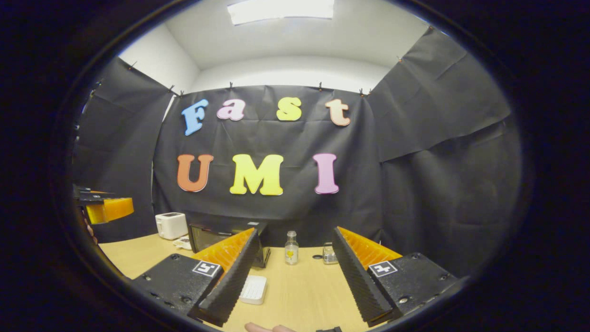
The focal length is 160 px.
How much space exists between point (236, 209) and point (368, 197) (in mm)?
882

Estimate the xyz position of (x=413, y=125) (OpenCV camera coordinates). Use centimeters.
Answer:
(68.6, -27.7, 65.2)

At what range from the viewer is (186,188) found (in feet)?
2.881

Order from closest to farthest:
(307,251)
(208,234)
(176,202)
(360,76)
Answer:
1. (208,234)
2. (307,251)
3. (176,202)
4. (360,76)

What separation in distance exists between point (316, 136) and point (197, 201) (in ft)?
3.266

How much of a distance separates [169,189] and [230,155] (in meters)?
0.607

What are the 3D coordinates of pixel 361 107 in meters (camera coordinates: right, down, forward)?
(0.573, -0.577, 1.126)

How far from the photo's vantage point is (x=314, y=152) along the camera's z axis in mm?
1037

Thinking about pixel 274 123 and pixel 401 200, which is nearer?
pixel 401 200

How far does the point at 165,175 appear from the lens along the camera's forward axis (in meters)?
0.880

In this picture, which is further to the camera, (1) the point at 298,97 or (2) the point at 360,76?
(2) the point at 360,76

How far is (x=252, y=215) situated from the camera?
897 millimetres

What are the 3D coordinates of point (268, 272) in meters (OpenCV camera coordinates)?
(-0.106, 0.495, 0.469)

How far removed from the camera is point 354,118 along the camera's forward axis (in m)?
1.091

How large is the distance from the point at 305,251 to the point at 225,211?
0.578 metres

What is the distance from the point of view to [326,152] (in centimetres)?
102.9

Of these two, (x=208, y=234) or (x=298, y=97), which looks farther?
(x=298, y=97)

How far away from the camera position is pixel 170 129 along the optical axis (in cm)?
97.6

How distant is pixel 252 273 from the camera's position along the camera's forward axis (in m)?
0.450

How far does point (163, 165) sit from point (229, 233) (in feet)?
3.156

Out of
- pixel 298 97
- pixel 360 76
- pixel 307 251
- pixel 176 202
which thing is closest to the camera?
pixel 307 251

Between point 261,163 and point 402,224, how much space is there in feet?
3.311

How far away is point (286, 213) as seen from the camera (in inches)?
35.90
